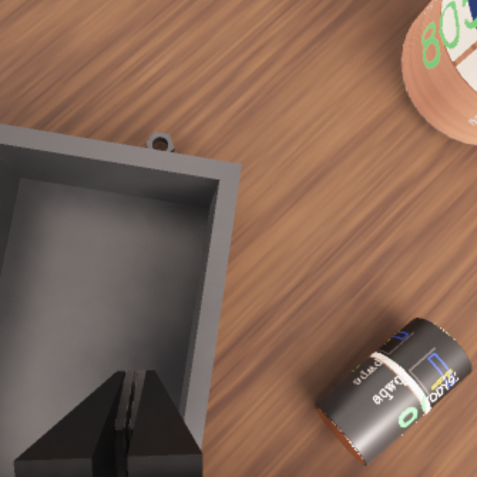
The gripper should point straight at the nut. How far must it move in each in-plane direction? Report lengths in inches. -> right by 0.2 inches, up by 2.5 inches
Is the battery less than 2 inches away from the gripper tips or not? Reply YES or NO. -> NO
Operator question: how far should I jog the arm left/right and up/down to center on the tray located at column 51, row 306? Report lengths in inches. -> left by 1.4 inches, up by 0.2 inches
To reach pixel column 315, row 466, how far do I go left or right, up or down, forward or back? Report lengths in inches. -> right by 2.4 inches, down by 2.2 inches, forward by 1.7 inches
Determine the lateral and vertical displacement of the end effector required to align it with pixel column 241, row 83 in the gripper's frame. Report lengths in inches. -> right by 1.5 inches, up by 3.4 inches
